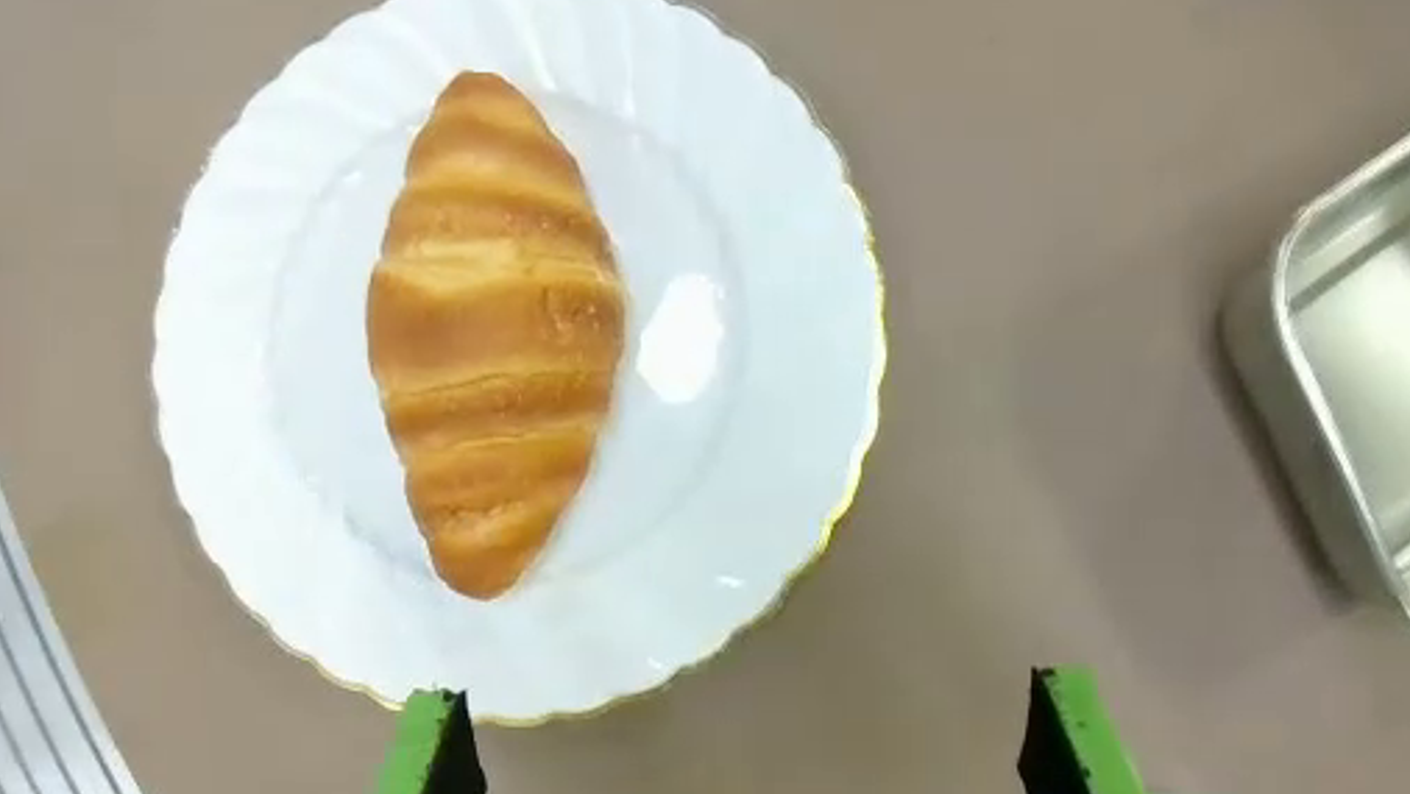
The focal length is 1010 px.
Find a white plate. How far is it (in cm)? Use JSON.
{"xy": [737, 436], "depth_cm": 28.0}
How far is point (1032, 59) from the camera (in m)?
0.288
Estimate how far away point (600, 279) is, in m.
0.265
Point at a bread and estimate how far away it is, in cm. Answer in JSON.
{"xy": [494, 288], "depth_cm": 24.7}
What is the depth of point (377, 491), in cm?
29.1
